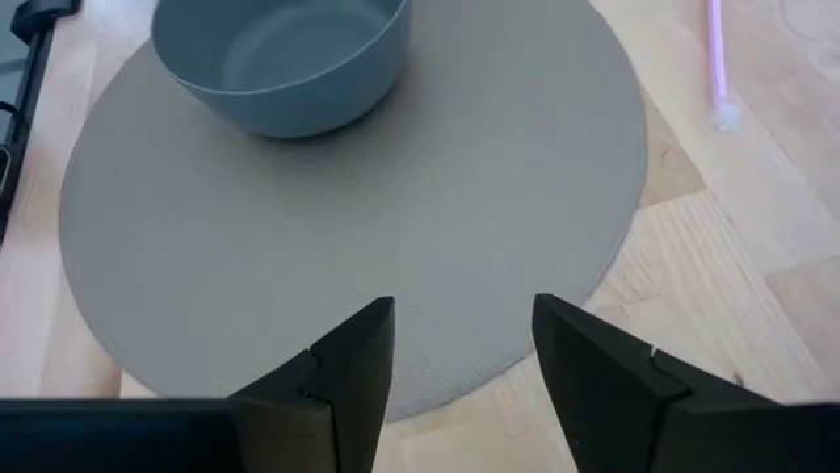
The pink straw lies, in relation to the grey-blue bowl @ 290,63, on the right side of it in the image.
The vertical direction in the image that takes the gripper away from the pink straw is down.
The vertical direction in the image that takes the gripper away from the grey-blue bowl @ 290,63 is down.
